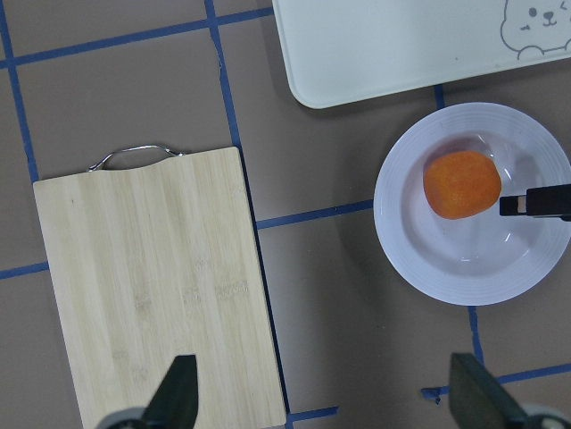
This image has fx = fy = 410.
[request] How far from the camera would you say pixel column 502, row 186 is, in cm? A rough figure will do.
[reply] 48 cm
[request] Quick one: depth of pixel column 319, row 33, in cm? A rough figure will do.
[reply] 47 cm
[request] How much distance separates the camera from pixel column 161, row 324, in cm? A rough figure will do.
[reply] 49 cm
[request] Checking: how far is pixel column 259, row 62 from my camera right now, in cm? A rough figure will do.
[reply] 48 cm
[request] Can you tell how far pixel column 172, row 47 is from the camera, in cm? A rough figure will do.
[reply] 48 cm
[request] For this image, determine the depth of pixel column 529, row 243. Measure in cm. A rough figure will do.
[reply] 47 cm
